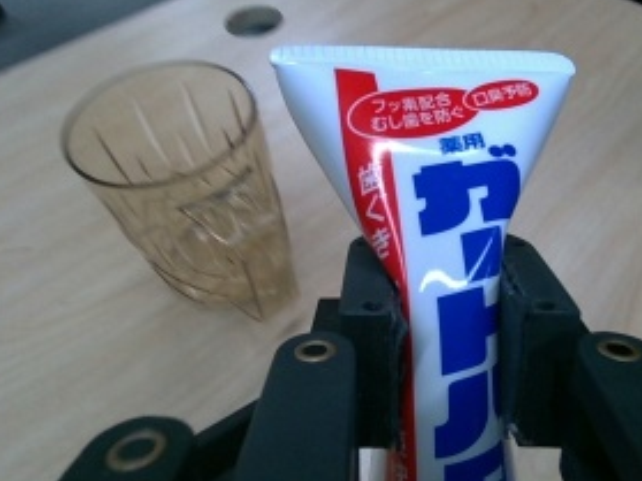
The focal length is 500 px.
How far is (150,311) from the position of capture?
0.279 m

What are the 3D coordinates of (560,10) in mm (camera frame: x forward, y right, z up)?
(403, 204, 197)

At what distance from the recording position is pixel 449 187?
8.4 cm

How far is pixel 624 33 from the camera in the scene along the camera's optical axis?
37.7cm

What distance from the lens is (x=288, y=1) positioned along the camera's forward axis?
0.450 meters

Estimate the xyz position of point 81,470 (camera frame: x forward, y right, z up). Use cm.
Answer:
(5.8, -2.6, -2.5)

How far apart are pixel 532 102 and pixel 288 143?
0.881 ft

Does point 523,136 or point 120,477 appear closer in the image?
point 120,477

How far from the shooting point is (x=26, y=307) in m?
0.291

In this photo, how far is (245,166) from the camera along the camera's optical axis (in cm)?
20.9

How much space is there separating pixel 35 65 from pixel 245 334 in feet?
1.020

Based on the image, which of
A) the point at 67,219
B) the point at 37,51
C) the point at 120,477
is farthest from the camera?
the point at 37,51

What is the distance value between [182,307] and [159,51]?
0.797ft

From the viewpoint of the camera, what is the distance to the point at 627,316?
23.9cm

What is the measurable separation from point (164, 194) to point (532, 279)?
0.501 ft

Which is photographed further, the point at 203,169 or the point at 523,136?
the point at 203,169

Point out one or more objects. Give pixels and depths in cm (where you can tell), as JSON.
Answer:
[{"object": "glass", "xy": [182, 185]}, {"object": "white toothpaste tube", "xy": [449, 199], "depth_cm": 8.4}]

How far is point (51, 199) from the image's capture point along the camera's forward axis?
33.8 cm
